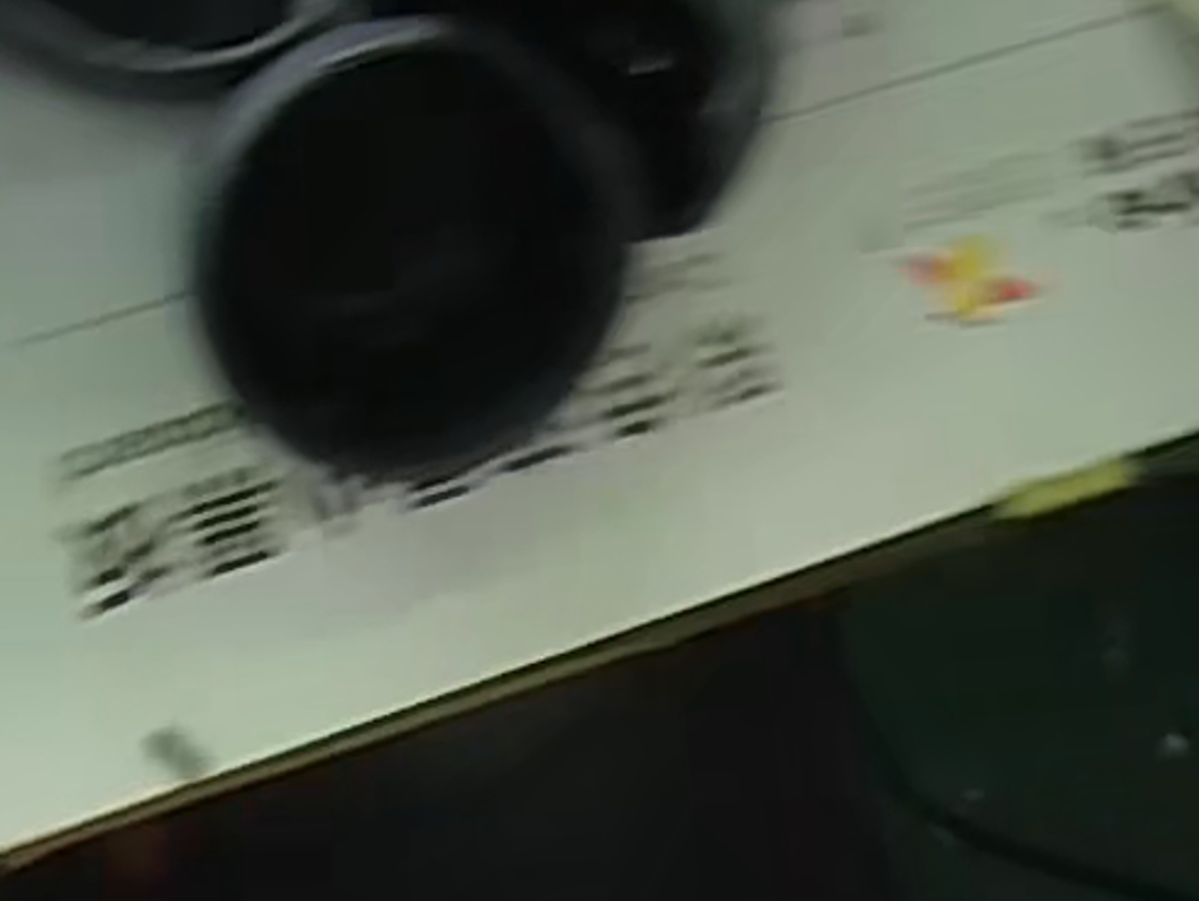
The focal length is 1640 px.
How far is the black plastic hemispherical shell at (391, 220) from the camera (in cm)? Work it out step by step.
Endpoints: (423, 16), (423, 482)
Physical size ≈ 6.3 cm
Apparent size = 482 - 16 = 466 px
Distance from the camera = focal length · physical size / apparent size = 1640 · 6.3 / 466 = 22.2 cm
